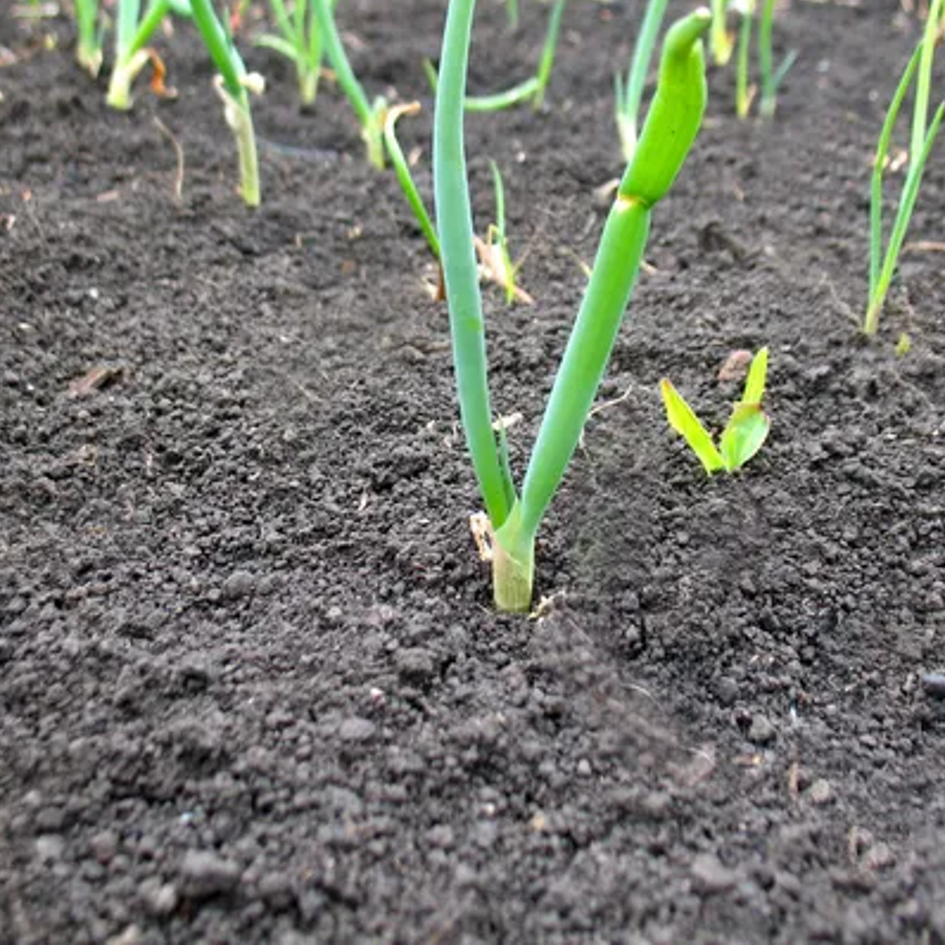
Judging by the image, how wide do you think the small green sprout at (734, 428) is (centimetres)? About 2.5 centimetres, judging by the image.
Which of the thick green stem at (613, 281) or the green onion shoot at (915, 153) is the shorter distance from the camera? I'd say the thick green stem.
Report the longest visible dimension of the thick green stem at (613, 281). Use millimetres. around 134 millimetres
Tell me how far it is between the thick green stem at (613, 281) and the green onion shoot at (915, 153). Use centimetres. Around 18.4 centimetres.
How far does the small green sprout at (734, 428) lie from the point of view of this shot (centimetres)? It's 45.1 centimetres away.
